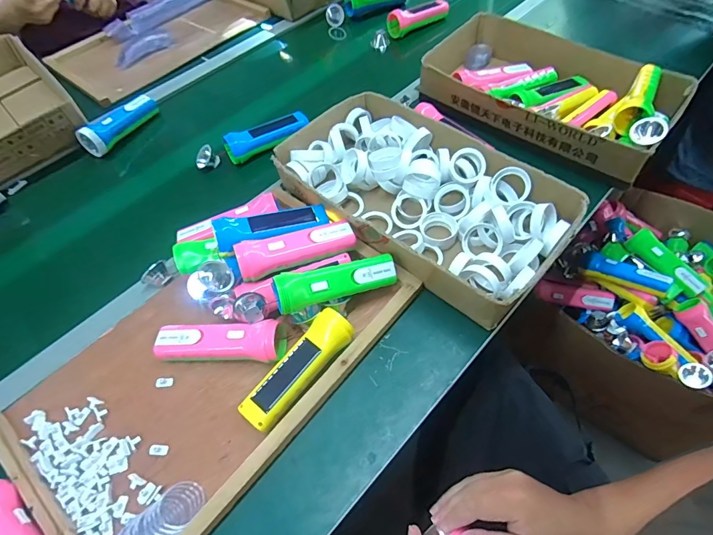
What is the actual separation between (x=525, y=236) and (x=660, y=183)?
2.457 feet

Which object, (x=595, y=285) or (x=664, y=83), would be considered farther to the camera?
(x=595, y=285)

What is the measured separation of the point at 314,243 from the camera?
52.3 cm

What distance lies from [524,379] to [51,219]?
0.912 metres

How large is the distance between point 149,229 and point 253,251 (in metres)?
0.444

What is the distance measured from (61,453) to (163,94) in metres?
0.704

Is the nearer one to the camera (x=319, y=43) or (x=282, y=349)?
(x=282, y=349)

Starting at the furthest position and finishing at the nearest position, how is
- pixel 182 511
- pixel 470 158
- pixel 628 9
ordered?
pixel 628 9
pixel 470 158
pixel 182 511

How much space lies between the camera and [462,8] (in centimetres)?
109.6

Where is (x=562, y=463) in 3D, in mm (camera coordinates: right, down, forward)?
(260, 248, 480)

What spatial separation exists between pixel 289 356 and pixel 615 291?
0.678 metres

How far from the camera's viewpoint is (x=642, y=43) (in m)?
0.941

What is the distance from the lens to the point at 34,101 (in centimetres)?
90.4

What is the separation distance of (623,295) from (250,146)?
764 mm

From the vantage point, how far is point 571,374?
2.850 ft

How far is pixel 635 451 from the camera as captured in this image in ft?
3.308

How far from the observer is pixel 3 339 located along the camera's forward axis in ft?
2.800

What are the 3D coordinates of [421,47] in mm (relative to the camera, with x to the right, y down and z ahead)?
(168, -562, 1039)

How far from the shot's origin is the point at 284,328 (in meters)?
0.516

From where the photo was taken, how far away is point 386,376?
0.484 meters

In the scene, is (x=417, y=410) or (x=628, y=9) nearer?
(x=417, y=410)

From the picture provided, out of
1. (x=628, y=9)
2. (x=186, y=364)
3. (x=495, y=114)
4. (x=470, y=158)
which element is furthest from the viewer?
(x=628, y=9)

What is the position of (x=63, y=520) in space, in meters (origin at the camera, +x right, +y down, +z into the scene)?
(-0.302, 0.262, 0.408)
